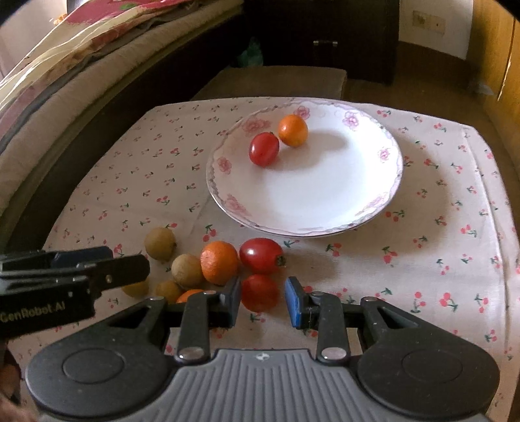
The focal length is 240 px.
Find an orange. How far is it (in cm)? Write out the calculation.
Location: (219, 258)
Endpoints: (201, 266), (238, 260)
Size in the image = √((238 - 201)² + (266 - 260)²) = 37 px
True size ≈ 3.0 cm
Depth = focal length × true size / size in the image = 240 × 3.0 / 37 = 19.5 cm
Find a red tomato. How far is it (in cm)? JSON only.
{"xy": [264, 147], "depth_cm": 23.5}
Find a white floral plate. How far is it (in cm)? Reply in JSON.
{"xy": [324, 186], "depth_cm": 22.4}
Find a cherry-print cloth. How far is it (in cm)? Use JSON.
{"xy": [439, 254], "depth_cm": 16.8}
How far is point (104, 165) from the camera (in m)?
0.33
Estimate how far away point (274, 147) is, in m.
0.24
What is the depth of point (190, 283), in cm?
18.7
